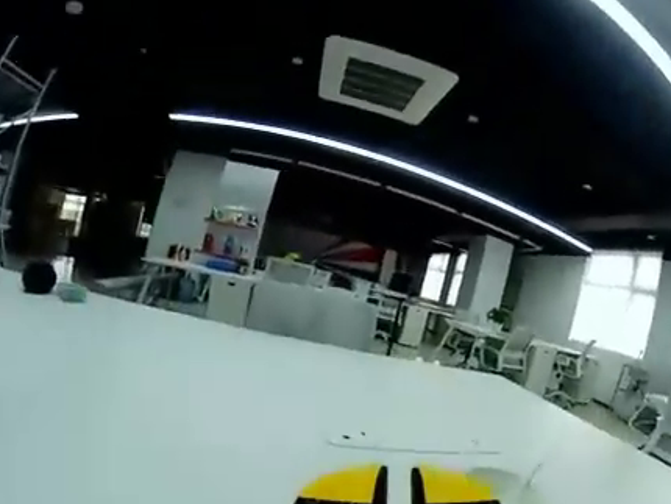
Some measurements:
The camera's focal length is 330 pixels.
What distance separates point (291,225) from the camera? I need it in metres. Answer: 5.15 metres
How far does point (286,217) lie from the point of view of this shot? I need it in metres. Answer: 5.16 metres
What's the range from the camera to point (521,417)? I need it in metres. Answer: 0.61 metres
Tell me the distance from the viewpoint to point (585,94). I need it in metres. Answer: 1.64 metres
